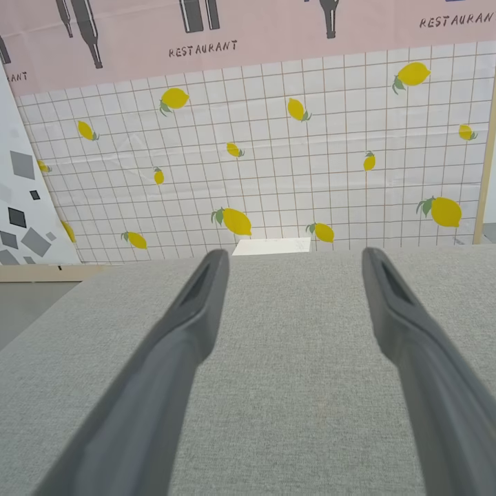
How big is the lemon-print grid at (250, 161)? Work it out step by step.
Physical span ~ 125.9 cm
Endpoints: (47, 179), (485, 142)
Apparent span = sqrt((485 - 47)**2 + (179 - 142)**2) = 440 px
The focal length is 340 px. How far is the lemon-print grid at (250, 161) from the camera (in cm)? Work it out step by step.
Distance from the camera = focal length * physical span / apparent span = 340 * 125.9 / 440 = 97.3 cm
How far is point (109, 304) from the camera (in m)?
0.427
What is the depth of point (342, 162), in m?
0.911
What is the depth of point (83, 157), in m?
0.998
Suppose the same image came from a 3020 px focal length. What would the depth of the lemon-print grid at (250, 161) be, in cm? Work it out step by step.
Distance from the camera = focal length * physical span / apparent span = 3020 * 125.9 / 440 = 864.1 cm
